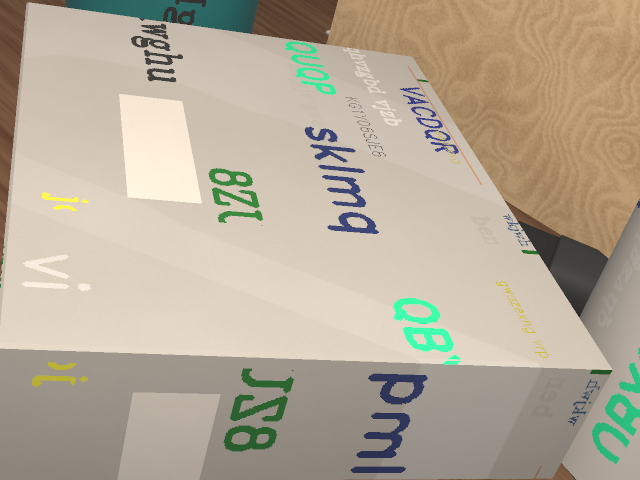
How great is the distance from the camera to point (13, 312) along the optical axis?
193 millimetres

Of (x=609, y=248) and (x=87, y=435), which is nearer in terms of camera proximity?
(x=87, y=435)

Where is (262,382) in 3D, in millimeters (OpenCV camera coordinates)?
(-12, 31, 205)

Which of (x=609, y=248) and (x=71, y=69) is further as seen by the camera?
(x=609, y=248)

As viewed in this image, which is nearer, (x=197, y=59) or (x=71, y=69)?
(x=71, y=69)

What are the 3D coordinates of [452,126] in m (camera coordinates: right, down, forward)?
(0.044, -0.038, 0.317)

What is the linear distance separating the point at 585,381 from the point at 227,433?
87 millimetres

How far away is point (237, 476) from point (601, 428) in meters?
0.090

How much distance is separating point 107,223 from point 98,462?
0.056 metres

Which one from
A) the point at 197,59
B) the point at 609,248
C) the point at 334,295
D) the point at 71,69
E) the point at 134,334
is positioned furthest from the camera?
the point at 609,248

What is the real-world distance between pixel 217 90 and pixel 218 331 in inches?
4.53

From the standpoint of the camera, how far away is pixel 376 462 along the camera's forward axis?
23.0 cm

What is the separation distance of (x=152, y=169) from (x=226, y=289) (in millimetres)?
51

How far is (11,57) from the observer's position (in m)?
0.369

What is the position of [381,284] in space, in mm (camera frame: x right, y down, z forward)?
(15, 11, 232)

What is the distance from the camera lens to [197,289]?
21.3 centimetres

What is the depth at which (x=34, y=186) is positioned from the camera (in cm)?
23.1

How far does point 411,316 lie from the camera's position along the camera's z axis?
0.736 feet

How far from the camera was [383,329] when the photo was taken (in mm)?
218

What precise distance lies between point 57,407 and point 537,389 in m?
0.110

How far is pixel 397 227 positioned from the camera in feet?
0.839

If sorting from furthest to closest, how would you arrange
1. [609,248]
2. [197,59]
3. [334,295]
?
[609,248], [197,59], [334,295]

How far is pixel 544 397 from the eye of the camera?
0.749 feet
